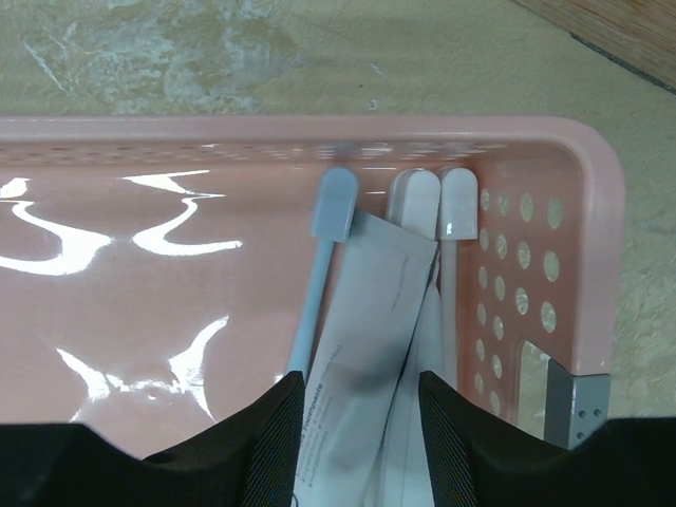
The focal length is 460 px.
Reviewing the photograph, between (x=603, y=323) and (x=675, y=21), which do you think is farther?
(x=675, y=21)

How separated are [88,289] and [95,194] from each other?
39 mm

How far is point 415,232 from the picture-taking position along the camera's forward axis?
0.548 feet

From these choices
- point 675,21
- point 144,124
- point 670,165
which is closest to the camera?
point 144,124

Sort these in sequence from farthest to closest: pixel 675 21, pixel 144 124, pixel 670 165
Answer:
pixel 670 165 → pixel 675 21 → pixel 144 124

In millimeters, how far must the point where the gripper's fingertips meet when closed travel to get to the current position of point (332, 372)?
31

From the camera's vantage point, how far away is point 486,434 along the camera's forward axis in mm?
80

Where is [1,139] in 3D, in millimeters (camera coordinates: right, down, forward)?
(-73, -25, 104)

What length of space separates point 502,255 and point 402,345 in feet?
0.16

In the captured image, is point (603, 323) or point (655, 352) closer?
point (603, 323)

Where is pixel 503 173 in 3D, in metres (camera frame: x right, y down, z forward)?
(0.055, -0.027, 0.149)

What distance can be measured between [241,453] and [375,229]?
0.358 ft

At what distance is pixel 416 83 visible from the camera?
0.18 metres

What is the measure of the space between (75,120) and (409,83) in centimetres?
12.0

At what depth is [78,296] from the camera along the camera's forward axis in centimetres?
19.2

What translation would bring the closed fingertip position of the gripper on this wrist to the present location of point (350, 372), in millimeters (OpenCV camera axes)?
(-3, 7, 26)

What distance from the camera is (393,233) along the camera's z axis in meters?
0.17

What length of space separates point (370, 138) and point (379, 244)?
0.07 meters

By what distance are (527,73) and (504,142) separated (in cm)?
9.3

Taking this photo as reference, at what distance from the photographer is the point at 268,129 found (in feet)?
0.34

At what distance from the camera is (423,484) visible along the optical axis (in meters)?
0.17

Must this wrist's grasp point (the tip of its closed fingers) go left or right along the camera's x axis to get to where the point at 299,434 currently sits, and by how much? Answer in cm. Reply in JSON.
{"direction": "left", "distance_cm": 1.8}

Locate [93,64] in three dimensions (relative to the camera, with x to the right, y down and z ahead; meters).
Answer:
(-0.091, -0.070, 0.178)

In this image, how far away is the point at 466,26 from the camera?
0.17 meters

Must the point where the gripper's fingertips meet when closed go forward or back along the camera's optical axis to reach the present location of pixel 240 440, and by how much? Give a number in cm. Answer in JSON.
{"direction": "back", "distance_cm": 6.5}

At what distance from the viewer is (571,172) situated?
10.8cm

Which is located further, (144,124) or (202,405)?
(202,405)
